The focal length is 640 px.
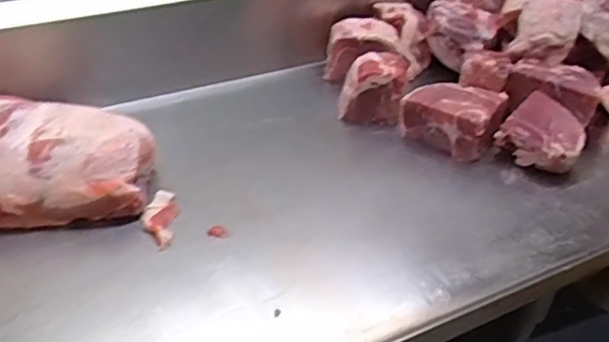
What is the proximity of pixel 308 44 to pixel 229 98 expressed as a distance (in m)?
0.235

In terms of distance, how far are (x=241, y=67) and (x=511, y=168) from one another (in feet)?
1.817

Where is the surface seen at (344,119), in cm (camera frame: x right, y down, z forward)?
(7.2, -9.2, 114.8)

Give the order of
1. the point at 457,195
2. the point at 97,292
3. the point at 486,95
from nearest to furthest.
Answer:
the point at 97,292 < the point at 457,195 < the point at 486,95

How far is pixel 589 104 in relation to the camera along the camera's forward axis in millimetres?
1090

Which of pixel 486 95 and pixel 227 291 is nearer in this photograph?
pixel 227 291

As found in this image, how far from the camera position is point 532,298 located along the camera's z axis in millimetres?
850

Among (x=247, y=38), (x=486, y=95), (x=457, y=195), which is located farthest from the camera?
(x=247, y=38)

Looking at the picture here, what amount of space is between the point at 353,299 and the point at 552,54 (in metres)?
0.667

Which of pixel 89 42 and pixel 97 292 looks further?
pixel 89 42

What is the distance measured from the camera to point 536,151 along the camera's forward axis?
1048mm

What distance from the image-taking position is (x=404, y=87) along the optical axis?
3.774 ft

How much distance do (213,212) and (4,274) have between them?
10.94 inches

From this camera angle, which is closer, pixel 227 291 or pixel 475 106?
pixel 227 291

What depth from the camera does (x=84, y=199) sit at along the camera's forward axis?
867 millimetres

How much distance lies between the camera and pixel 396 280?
84.9 centimetres

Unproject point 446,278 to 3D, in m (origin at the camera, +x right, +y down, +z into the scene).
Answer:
(0.188, 0.143, 0.852)

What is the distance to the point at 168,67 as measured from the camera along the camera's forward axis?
4.115ft

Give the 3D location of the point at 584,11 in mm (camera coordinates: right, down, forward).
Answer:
(540, -306, 1240)

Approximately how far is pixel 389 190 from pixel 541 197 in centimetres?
23.9

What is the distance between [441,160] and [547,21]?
0.370 m

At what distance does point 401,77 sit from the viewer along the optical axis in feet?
3.684

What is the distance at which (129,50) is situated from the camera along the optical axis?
1227 mm
